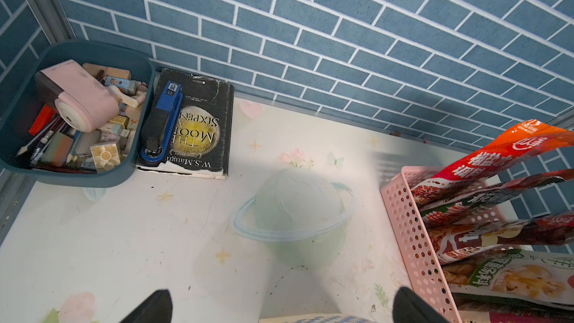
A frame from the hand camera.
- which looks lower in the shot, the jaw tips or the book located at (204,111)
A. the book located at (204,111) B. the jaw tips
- B.
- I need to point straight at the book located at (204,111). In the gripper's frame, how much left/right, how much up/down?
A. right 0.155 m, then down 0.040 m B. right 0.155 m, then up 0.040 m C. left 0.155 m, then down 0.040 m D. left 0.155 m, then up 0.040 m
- C.
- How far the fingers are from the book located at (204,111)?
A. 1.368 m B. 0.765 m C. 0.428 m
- C.
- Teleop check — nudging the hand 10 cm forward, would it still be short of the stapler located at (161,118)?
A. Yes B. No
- A.
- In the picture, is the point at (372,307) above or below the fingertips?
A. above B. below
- B.
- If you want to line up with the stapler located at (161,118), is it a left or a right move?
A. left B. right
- A.
